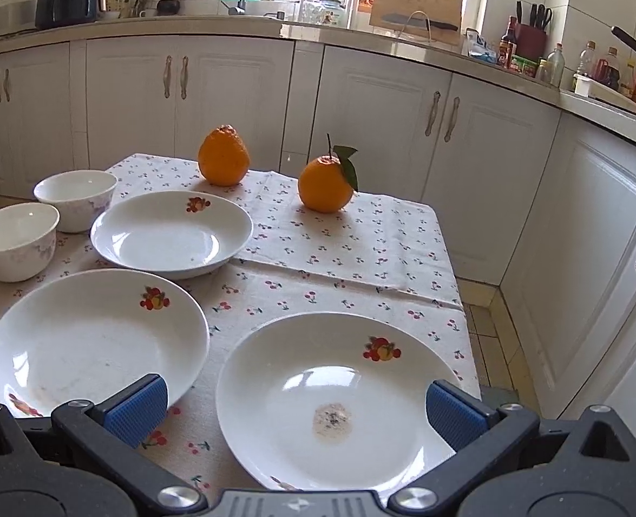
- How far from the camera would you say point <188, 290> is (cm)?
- 38.4 cm
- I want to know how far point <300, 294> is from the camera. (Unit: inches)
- 16.1 in
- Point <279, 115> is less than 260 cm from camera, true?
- yes
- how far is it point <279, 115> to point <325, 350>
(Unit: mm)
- 1018 mm
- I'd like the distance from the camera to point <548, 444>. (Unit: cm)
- 7.5 cm
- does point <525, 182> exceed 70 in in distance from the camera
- no
